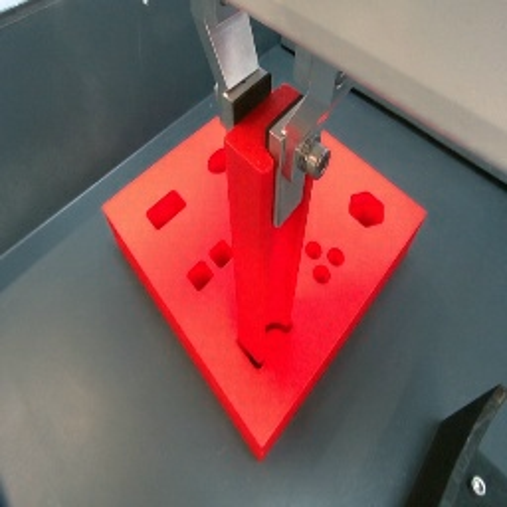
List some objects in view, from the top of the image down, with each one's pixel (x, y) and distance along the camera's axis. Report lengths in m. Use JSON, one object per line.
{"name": "red board with holes", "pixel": [171, 222], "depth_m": 0.293}
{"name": "black bracket", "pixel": [454, 472], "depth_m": 0.193}

